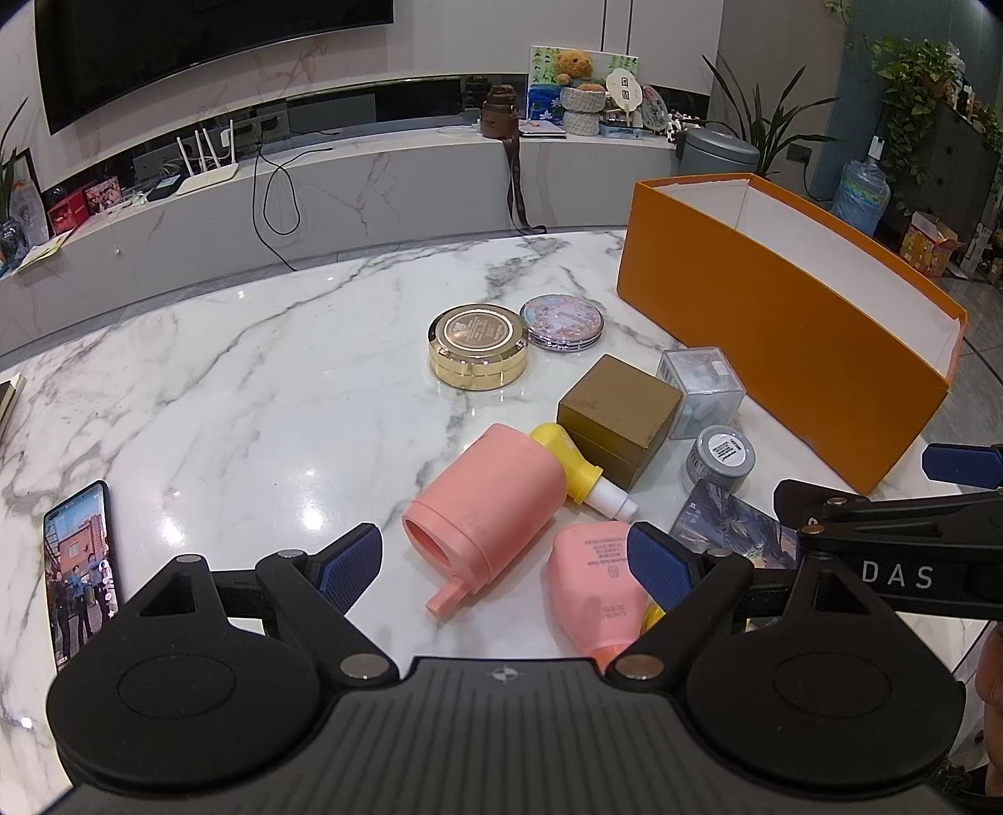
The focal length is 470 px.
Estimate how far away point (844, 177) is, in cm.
163.9
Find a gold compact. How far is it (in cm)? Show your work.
Position in the image: (478, 343)
Endpoints: (429, 347), (527, 347)
Size in pixels = 527 − 429 = 98 px
Real size ≈ 7.0 cm
Distance from the camera = focal length × real size / size in pixels = 470 × 7.0 / 98 = 33.6 cm
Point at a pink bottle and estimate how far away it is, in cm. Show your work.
Position in the image: (496, 496)
Endpoints: (430, 562), (547, 450)
Size in pixels = √((547 − 430)² + (562 − 450)²) = 162 px
Real size ≈ 8.2 cm
Distance from the camera = focal length × real size / size in pixels = 470 × 8.2 / 162 = 23.8 cm
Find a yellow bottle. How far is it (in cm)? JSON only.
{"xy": [587, 485], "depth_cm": 25.6}
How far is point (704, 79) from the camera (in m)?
1.316
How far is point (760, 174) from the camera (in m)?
1.432
